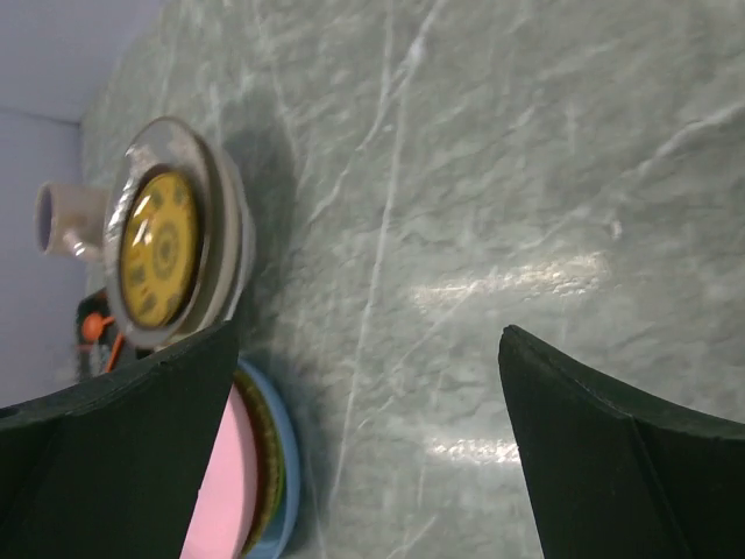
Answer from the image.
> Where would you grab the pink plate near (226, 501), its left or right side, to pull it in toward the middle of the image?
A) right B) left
A)
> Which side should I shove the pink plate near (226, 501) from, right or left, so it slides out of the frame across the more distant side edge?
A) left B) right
A)
